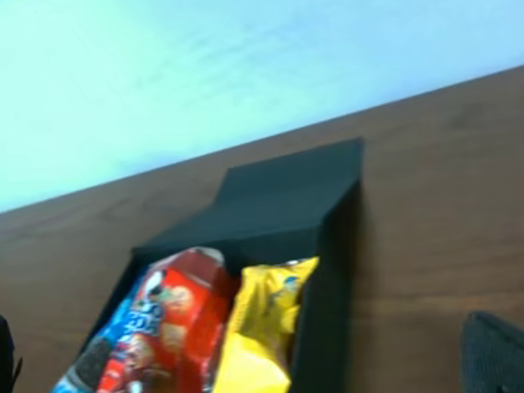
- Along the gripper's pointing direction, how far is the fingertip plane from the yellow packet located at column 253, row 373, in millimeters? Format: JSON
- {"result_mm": 128}
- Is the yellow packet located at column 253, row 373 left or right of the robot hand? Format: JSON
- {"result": "right"}
